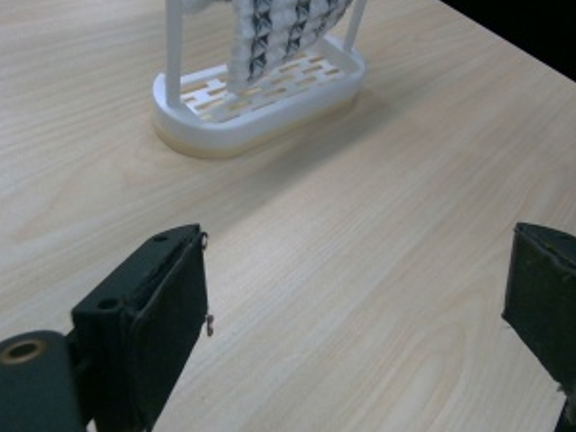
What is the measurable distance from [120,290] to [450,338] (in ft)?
0.612

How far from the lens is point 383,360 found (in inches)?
7.73

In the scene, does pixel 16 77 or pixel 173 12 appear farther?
pixel 16 77

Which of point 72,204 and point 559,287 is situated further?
point 72,204

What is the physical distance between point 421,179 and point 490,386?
0.140m

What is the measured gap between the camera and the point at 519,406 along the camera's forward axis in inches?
7.63

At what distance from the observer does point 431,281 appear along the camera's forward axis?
0.231m

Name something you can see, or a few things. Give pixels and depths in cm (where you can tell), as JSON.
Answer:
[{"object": "rack", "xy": [254, 106]}, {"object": "cloth", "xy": [288, 24], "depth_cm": 20.7}]

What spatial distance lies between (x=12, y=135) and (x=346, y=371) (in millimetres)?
217

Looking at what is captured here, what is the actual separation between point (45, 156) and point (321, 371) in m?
0.184

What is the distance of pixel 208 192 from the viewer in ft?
0.789

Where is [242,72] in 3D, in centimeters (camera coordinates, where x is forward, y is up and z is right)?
(19.5, 6.7, -2.0)

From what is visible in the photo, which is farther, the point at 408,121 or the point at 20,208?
the point at 408,121

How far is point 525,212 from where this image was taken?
284 millimetres

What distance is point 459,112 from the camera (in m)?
0.351

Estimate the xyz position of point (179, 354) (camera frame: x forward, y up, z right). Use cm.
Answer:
(8.3, -2.7, -2.1)

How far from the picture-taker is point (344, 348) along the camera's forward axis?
197 mm

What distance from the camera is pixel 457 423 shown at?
0.184 metres
